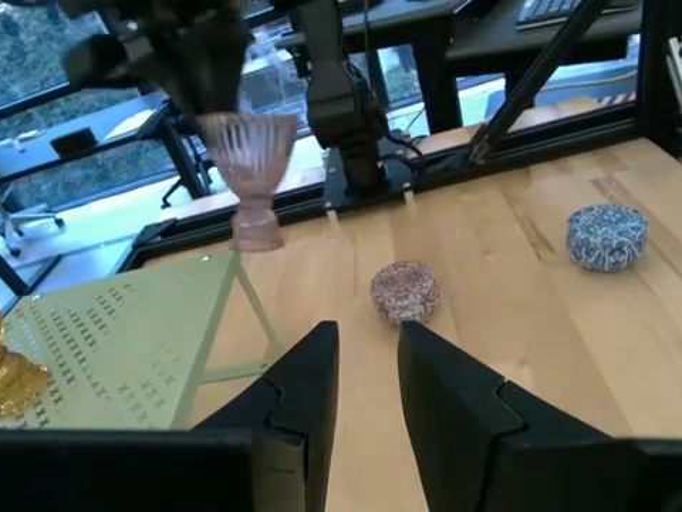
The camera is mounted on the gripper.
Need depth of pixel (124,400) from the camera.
roughly 26.7 cm
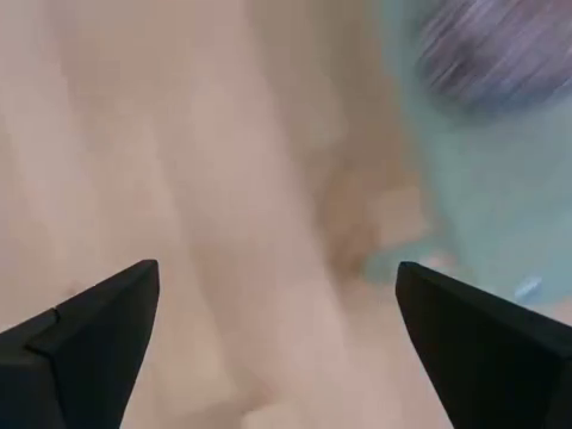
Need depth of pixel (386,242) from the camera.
roughly 29.8 cm
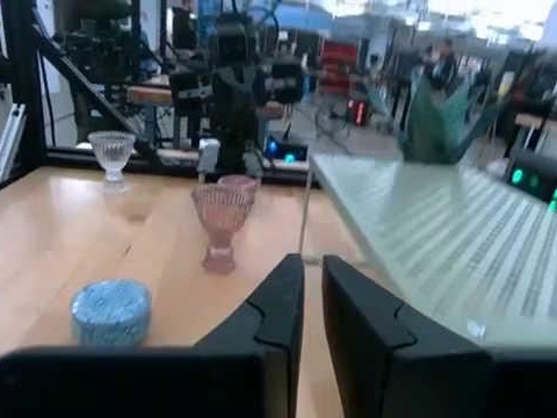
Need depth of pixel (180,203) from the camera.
roughly 59.8 cm
